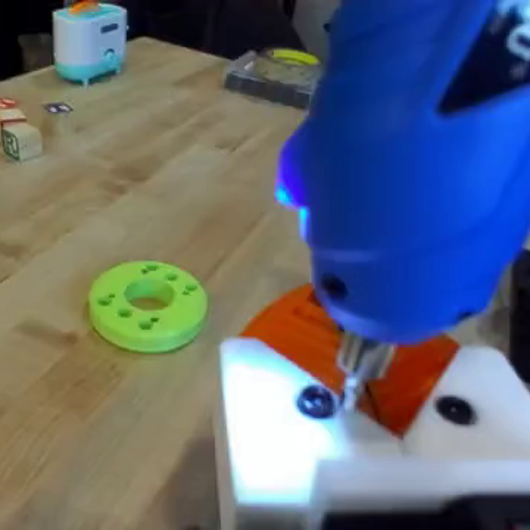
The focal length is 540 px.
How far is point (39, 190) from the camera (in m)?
0.541
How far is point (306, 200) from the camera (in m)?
0.108
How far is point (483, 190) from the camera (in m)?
0.088
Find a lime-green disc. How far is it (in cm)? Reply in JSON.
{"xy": [149, 306], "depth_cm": 41.9}
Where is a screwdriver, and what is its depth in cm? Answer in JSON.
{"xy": [424, 162], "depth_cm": 8.8}
